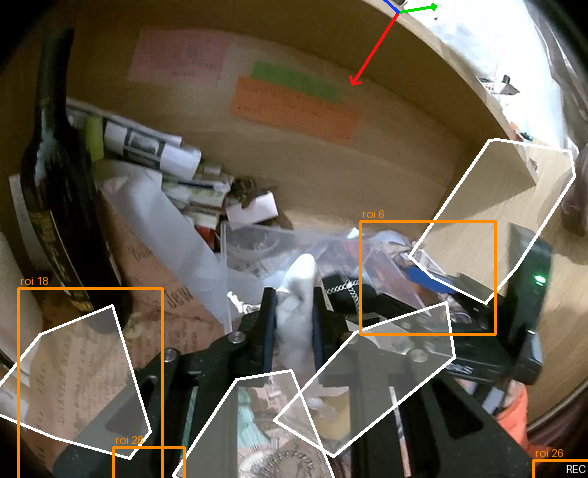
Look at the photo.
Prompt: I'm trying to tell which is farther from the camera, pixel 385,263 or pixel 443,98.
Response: Pixel 385,263 is further away.

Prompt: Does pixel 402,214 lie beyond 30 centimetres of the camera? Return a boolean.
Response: True

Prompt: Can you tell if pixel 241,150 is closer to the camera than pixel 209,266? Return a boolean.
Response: False

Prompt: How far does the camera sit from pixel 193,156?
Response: Pixel 193,156 sits about 19.9 centimetres away.

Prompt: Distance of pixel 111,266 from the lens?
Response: 16.6 centimetres or so.

